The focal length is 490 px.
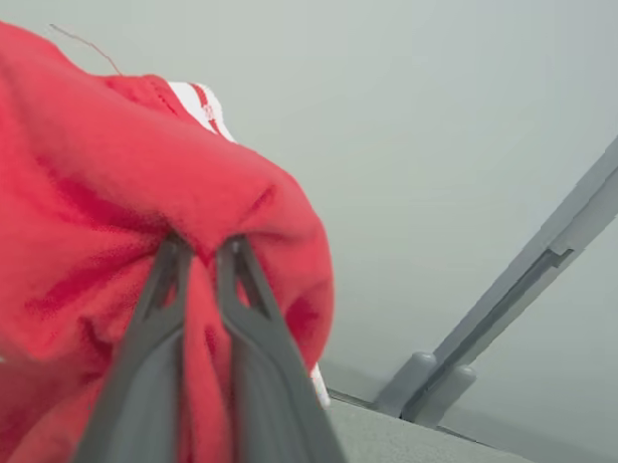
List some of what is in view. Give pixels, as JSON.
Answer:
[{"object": "red garment", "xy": [57, 194]}]

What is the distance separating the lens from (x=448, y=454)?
555 millimetres

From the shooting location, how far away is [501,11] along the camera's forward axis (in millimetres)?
560

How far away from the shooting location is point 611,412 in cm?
90.7

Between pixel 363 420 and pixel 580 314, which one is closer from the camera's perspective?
pixel 363 420

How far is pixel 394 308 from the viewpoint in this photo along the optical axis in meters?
0.810

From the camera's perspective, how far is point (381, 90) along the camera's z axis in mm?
612

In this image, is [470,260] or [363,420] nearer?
[363,420]

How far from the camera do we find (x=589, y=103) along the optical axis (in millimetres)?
617

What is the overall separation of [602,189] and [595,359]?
302 millimetres

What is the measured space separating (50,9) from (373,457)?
0.625 meters

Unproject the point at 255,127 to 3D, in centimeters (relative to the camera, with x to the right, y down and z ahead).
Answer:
(-6.9, -13.6, 64.1)

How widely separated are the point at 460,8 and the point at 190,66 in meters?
0.312

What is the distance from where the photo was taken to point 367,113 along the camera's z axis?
24.78 inches

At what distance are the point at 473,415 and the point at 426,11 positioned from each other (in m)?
0.704

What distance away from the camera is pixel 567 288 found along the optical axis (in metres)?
0.768

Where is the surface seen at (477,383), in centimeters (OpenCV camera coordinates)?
(27.5, 25.2, 89.8)

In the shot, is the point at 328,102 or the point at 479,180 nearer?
the point at 328,102
